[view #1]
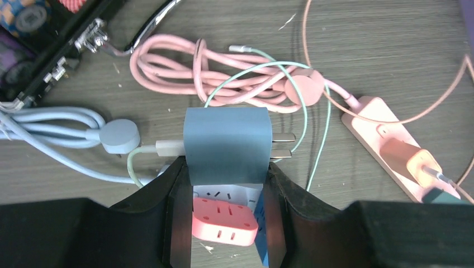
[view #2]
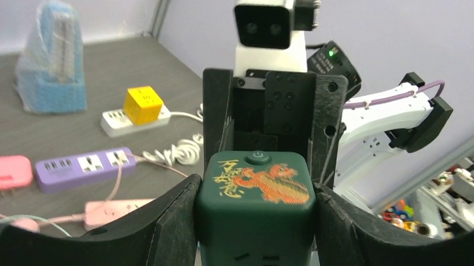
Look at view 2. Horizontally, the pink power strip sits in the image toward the left.
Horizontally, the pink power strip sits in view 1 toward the right.
